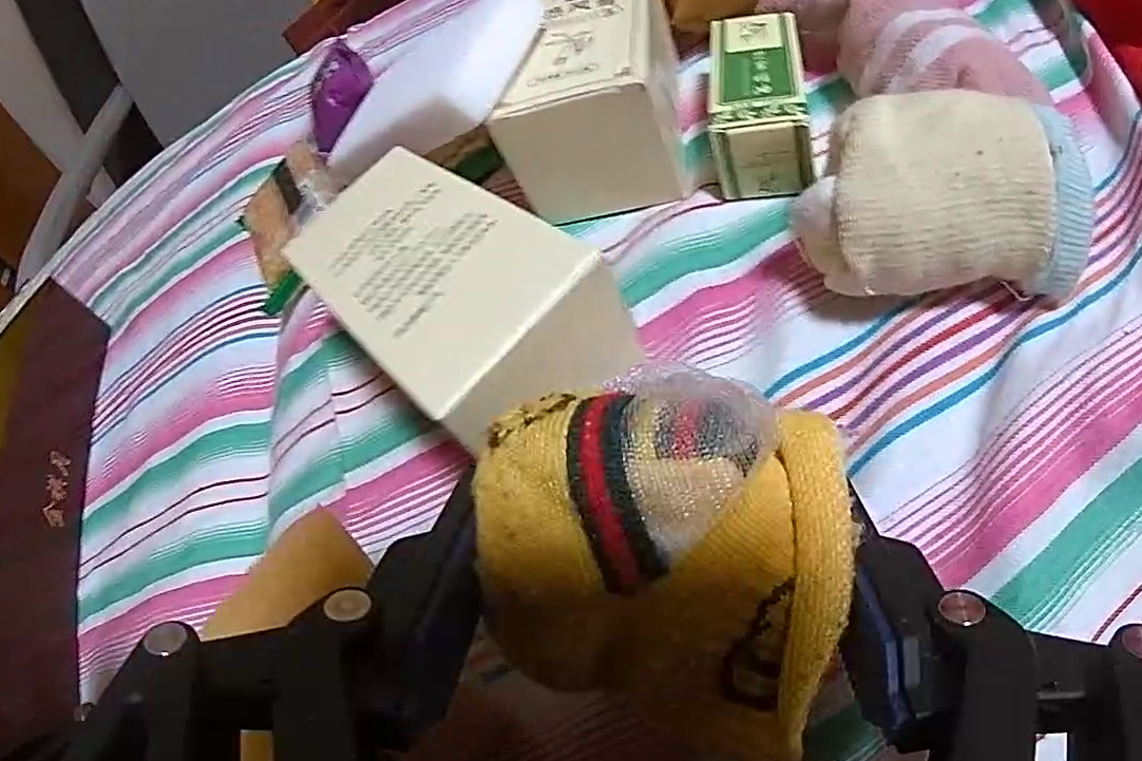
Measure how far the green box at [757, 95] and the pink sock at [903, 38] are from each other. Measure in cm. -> 5.3 cm
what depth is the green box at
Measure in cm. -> 19.5 cm
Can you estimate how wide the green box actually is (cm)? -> 3.1 cm
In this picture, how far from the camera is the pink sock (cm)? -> 18.5 cm
